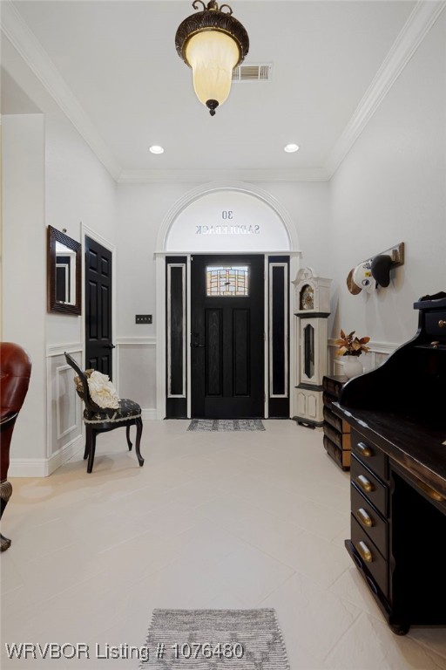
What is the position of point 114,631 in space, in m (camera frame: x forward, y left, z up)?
(1.31, 0.44, -1.21)

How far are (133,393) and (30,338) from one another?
1992 mm

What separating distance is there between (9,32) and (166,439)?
3670 millimetres

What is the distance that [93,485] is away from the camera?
2.58 metres

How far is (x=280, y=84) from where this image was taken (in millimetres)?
2830

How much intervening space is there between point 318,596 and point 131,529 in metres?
1.13

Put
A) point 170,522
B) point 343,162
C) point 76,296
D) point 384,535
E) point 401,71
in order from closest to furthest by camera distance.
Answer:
point 384,535 < point 170,522 < point 401,71 < point 76,296 < point 343,162

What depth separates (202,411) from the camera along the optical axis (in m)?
4.54

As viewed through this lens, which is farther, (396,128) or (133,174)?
(133,174)

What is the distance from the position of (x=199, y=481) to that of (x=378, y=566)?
1.54 m

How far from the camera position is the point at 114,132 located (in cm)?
354

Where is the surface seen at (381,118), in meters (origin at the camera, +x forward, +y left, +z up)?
(2.84, -1.40, 1.91)

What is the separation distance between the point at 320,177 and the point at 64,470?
4.60m

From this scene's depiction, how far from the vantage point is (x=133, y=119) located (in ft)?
10.9

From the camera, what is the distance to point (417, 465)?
967 mm

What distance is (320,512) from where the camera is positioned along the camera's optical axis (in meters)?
2.18

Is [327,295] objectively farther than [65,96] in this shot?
Yes

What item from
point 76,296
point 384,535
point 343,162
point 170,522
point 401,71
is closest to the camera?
point 384,535

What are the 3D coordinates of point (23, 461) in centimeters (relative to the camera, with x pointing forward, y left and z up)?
(274, 169, -108)

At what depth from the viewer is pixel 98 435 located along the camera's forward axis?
12.6ft

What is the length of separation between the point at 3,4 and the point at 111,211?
7.30 feet

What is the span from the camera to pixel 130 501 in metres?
2.32
